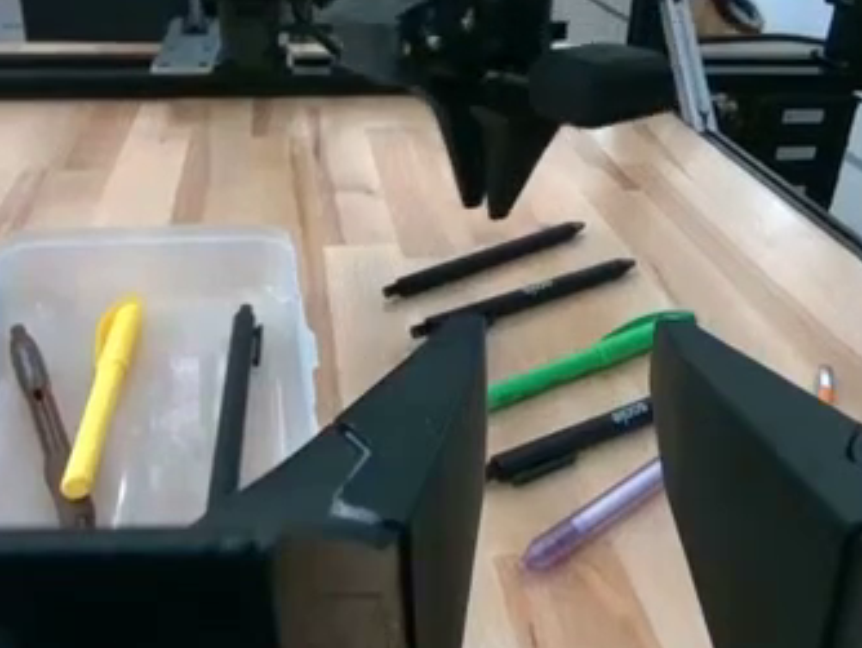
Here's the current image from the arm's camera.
Along the camera's viewing axis, the black pen at pixel (x=558, y=287) is 462 millimeters out.
The side offset from the fingertips to the green pen at pixel (x=628, y=342) works out to 55 millimeters right.
Measured against the claw, the yellow pen at pixel (x=122, y=318) lies left.
To reach the purple pen at pixel (x=628, y=494), the hand has to go right.
Measured in the wrist cam image, the purple pen at pixel (x=628, y=494)'s vertical distance from the end effector's aim line is 158 millimeters down.
To be level with the green pen at pixel (x=628, y=342), the gripper must still advance 272 millimeters.
